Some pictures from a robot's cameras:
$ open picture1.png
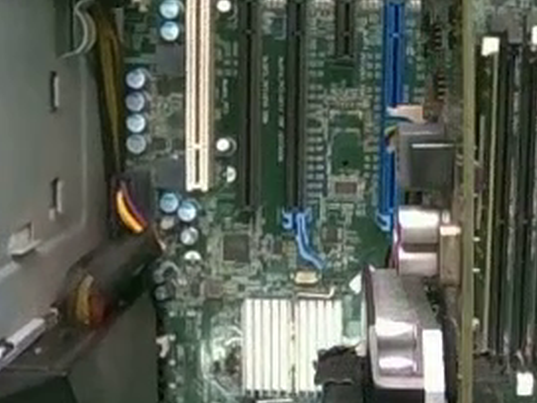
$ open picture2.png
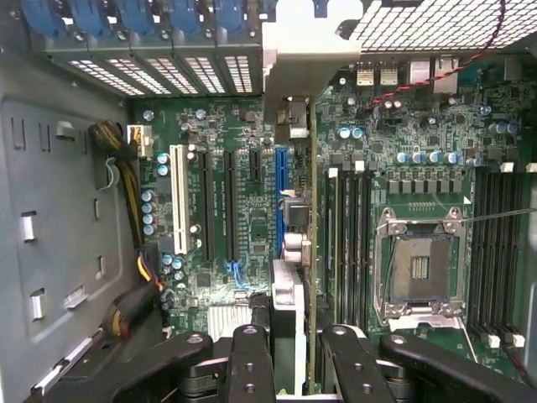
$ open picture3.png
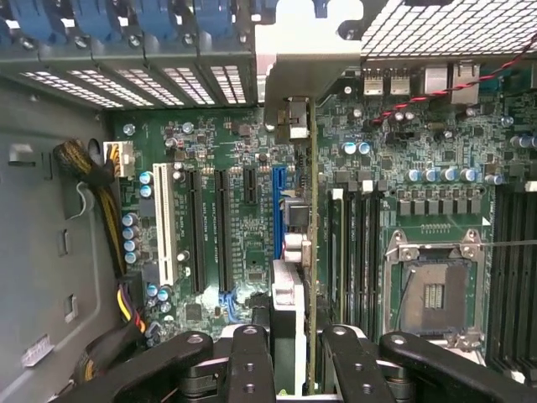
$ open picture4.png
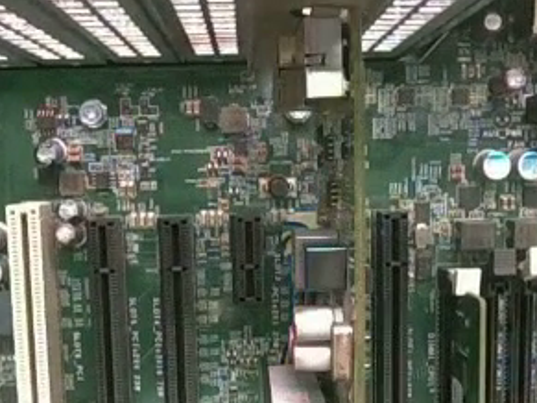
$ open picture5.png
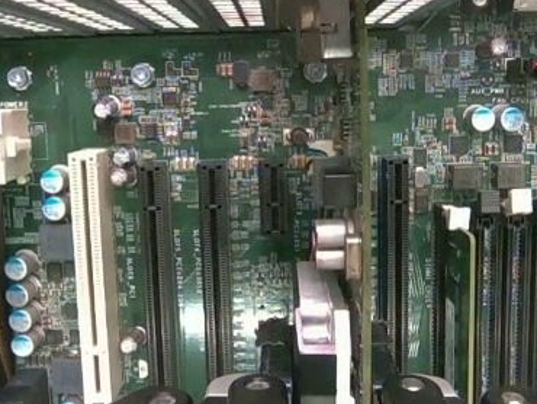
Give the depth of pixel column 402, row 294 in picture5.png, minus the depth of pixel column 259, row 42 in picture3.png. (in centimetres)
7.4 cm

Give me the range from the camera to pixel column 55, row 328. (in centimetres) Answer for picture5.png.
21.0 cm

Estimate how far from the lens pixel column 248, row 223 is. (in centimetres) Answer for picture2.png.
27.4 cm

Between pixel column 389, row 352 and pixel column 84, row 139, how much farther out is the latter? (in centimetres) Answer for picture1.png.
19.2 cm

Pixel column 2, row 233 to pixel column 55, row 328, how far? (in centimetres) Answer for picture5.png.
3.9 cm

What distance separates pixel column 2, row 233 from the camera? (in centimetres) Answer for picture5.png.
20.2 cm

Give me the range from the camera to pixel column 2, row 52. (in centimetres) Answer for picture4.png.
18.1 cm

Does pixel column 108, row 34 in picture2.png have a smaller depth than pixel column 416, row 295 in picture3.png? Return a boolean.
True

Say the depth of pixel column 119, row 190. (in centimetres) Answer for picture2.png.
24.9 cm

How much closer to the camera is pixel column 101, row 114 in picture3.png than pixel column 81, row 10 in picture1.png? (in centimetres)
6.8 cm

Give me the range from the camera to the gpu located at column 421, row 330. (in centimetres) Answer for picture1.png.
12.8 cm

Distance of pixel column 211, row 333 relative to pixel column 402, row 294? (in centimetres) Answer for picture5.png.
6.9 cm

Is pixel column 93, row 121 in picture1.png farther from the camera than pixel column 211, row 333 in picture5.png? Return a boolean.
True

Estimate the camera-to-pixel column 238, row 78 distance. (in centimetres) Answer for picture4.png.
21.0 cm

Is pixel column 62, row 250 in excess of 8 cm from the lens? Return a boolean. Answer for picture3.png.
True

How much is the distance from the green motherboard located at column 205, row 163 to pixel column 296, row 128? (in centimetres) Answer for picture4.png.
2.8 cm

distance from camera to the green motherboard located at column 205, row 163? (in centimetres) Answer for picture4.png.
21.1 cm

